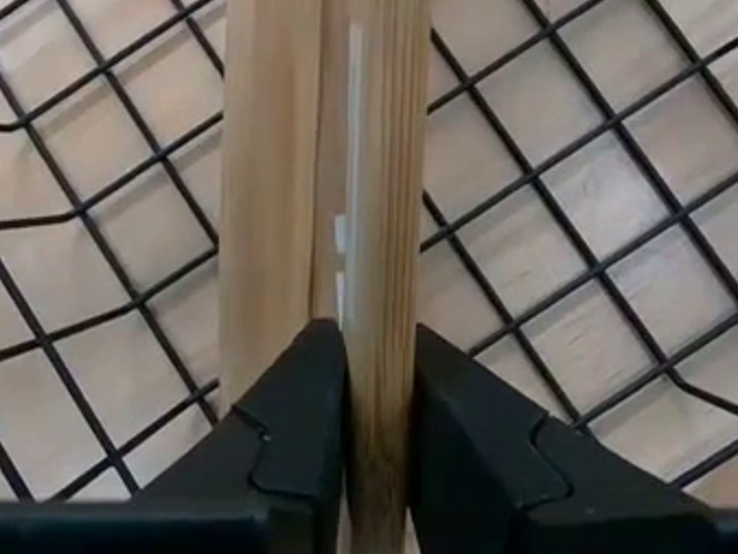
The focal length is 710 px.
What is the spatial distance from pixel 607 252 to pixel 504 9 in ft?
0.23

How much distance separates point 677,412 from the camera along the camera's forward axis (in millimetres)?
192

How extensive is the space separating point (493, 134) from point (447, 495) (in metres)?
0.13

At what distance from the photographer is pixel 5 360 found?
0.600 feet

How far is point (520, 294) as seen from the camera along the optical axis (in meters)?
0.19

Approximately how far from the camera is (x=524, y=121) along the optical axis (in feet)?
0.62

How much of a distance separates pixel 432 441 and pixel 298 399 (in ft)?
0.05

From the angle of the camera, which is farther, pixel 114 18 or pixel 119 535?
pixel 114 18

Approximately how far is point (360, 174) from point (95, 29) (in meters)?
0.14

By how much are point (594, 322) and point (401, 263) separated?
0.12m

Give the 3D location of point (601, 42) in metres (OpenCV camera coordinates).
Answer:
(0.060, -0.062, 0.189)

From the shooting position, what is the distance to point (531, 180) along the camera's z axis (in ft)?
0.61

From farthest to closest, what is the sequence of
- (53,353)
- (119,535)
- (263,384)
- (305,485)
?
(53,353), (263,384), (305,485), (119,535)

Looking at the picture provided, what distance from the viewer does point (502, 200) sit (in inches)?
7.43

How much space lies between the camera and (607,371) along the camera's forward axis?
0.19m

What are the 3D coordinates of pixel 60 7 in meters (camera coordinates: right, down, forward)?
(-0.084, -0.074, 0.183)

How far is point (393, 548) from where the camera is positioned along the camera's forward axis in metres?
0.09

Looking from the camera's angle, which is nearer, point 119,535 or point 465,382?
point 119,535

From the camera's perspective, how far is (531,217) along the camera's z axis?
189 mm

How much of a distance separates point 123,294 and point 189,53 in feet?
0.22

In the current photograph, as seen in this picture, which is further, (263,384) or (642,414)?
(642,414)

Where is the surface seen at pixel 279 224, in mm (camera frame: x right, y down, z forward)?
(-18, -10, 138)

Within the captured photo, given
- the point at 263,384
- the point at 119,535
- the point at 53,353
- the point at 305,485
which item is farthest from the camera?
the point at 53,353
